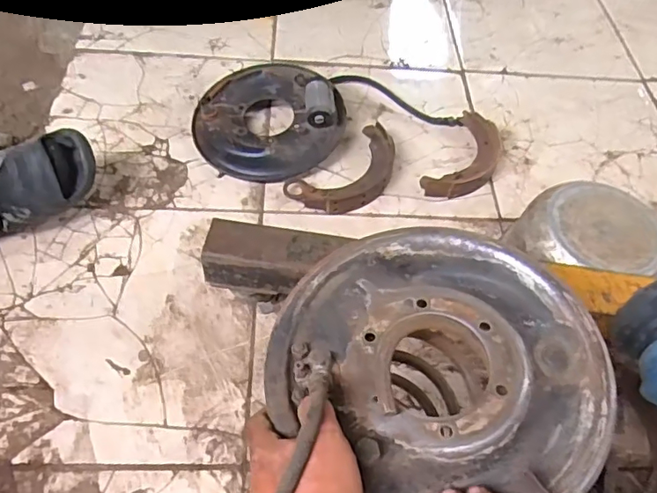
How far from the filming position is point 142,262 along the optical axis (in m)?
0.83

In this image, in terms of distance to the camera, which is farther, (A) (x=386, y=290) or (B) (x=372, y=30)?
(B) (x=372, y=30)

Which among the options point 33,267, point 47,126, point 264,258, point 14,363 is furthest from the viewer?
point 47,126

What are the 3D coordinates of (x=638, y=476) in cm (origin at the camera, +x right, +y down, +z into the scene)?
(41.4, 30.7, 73.4)

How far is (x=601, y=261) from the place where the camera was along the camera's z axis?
745 millimetres

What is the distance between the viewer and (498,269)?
50.2 centimetres

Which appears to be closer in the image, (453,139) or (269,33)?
(453,139)

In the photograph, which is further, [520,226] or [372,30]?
[372,30]

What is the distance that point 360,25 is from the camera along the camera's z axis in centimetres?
118.3

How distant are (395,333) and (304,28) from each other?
0.90 meters

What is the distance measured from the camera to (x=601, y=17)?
4.243 feet

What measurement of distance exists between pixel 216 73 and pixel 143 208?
0.34 metres

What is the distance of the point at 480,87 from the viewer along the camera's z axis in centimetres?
113.0

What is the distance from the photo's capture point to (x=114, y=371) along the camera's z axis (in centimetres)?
73.1

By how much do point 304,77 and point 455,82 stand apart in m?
0.34

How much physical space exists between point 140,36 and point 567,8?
3.191 ft

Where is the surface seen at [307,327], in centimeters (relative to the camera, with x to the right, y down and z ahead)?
(-1.8, 7.0, 47.9)

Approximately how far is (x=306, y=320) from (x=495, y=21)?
3.392 feet

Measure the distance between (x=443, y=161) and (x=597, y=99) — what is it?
40.4 cm

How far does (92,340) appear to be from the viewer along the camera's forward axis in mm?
753

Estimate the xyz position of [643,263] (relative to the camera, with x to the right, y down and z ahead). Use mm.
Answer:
(425, 23, 744)

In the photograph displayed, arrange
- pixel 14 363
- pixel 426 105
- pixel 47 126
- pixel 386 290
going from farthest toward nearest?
pixel 426 105, pixel 47 126, pixel 14 363, pixel 386 290

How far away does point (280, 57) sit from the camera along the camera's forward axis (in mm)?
1125
